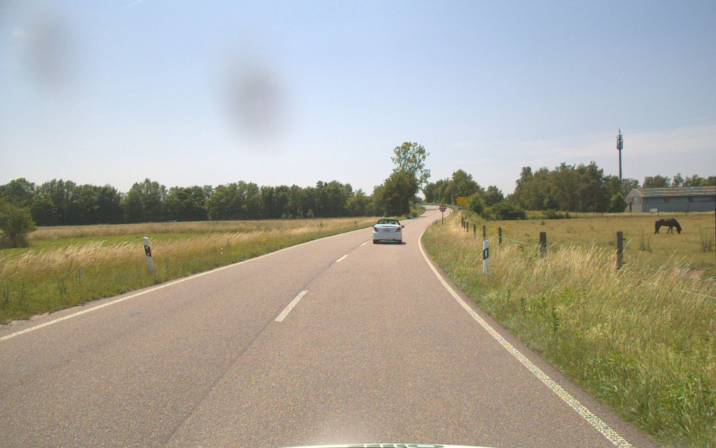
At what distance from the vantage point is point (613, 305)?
9578 mm

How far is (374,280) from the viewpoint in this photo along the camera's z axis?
49.0ft

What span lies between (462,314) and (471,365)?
359 centimetres

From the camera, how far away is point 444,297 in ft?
39.5

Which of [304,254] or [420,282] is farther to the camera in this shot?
[304,254]

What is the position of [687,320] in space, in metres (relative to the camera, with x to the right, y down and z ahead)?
(4.13, 1.22, 7.69)

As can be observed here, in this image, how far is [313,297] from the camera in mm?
11627

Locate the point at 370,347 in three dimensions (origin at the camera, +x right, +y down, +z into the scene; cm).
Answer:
(8, 147, 731)

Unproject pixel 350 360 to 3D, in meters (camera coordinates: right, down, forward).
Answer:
(-0.14, 1.46, 6.60)

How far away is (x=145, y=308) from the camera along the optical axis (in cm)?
1020

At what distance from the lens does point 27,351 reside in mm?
6888

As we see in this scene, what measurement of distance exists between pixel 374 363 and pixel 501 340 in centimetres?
216

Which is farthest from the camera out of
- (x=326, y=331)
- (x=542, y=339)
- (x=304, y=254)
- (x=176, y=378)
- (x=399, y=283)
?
(x=304, y=254)

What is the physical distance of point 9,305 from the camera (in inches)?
383

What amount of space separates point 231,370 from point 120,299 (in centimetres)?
590

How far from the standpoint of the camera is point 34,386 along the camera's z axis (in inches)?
216

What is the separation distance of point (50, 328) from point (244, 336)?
110 inches

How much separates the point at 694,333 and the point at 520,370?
2.22 meters

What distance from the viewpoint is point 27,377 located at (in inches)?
229

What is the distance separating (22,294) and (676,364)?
1044cm

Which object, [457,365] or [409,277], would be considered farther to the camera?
[409,277]

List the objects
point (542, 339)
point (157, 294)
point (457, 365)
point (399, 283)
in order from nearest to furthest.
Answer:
1. point (457, 365)
2. point (542, 339)
3. point (157, 294)
4. point (399, 283)
